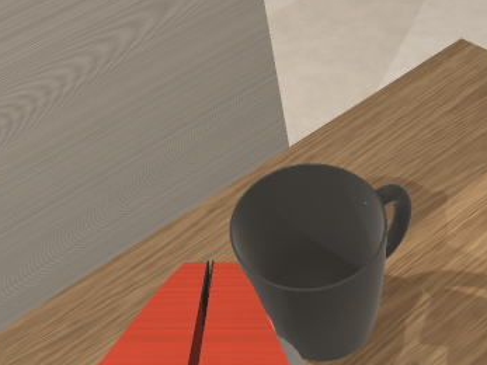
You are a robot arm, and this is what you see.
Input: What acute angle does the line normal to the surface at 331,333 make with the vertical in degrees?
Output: 87
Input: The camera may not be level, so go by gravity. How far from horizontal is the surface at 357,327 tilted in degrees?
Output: 86
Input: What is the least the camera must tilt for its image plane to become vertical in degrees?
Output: 48
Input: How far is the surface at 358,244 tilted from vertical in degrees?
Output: 4
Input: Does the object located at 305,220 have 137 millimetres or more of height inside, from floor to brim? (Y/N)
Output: N
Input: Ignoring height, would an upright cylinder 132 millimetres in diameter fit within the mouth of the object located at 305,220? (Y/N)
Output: N
